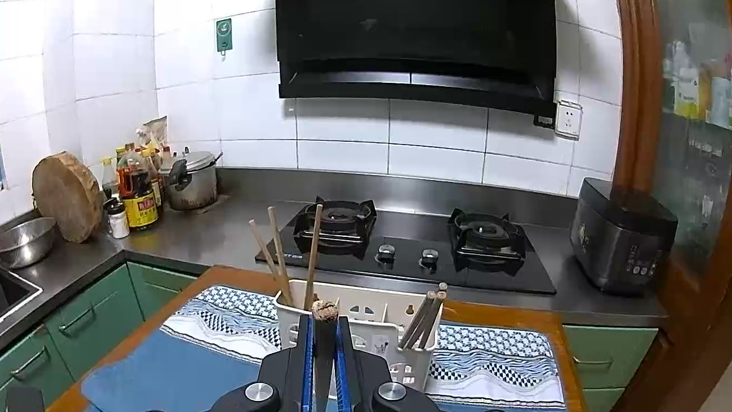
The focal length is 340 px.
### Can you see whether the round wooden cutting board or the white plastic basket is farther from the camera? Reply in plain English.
I'd go with the round wooden cutting board.

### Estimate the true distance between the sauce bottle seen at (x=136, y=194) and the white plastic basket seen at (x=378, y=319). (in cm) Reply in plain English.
That's roughly 92.5 cm.

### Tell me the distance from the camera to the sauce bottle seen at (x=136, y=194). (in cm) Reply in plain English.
About 100.6 cm.

